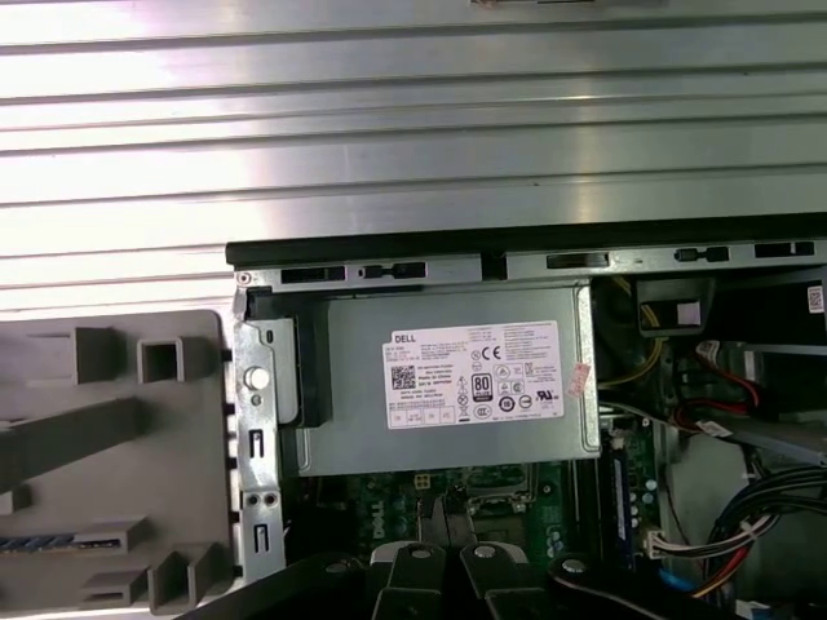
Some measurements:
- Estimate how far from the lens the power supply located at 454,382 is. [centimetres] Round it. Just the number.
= 22
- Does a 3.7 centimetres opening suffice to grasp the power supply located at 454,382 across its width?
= Nope.
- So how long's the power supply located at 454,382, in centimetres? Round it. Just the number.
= 11
